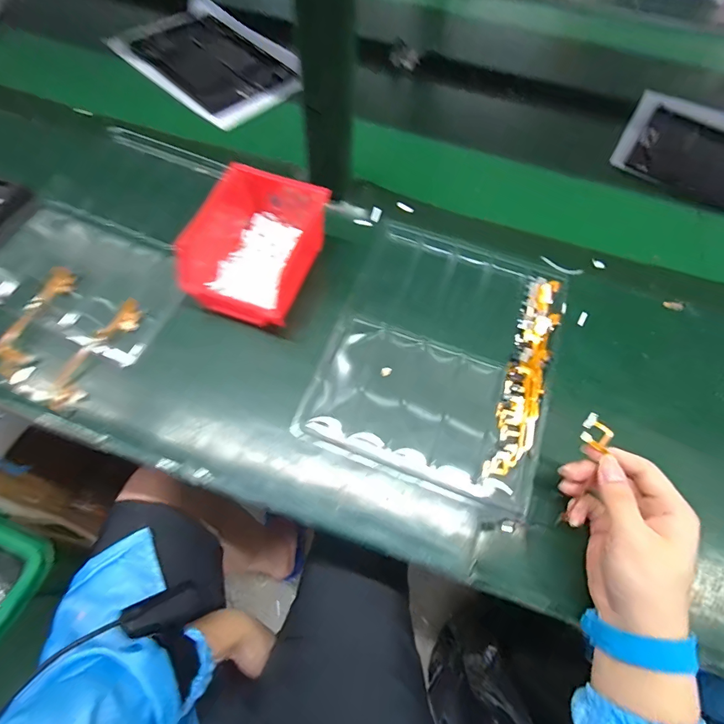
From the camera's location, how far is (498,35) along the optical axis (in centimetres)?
102.7

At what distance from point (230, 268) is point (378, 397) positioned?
0.21m

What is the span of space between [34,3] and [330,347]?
1.01 meters

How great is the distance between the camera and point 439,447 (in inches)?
14.06

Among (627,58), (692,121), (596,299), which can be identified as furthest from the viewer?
(627,58)

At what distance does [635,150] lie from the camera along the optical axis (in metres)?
0.58

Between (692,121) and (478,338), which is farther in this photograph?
(692,121)

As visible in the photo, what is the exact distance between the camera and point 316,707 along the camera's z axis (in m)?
0.41

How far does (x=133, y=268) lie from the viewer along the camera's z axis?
42.3 centimetres

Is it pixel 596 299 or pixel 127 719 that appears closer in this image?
pixel 127 719

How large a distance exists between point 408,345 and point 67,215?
41.0cm

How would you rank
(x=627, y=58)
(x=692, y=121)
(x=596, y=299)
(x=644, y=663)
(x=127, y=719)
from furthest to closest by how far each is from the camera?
(x=627, y=58) > (x=692, y=121) > (x=596, y=299) > (x=127, y=719) > (x=644, y=663)

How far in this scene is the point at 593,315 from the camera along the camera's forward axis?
427 mm

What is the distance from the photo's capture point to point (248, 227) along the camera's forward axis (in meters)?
0.45

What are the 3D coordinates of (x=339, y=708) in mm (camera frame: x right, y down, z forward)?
(-24, 370, 409)

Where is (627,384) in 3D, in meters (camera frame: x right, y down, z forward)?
(0.277, 0.023, 0.400)

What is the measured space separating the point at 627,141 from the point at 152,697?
89.8 cm

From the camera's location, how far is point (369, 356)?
38.8 cm

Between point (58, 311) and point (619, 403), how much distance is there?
0.59 meters

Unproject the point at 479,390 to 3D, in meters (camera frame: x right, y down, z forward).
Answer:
(0.117, 0.028, 0.379)

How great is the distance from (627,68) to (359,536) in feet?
4.81

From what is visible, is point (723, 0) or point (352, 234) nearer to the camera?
point (352, 234)

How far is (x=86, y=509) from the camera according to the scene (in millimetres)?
903
